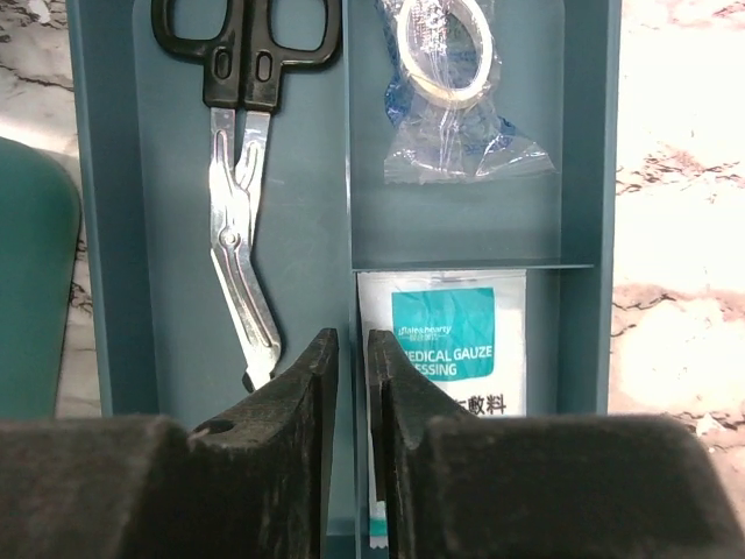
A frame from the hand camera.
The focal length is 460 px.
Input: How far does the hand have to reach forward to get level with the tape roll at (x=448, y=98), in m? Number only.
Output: 0.052
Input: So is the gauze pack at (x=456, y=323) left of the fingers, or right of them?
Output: right
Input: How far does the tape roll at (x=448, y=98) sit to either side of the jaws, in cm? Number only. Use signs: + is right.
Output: +3.1
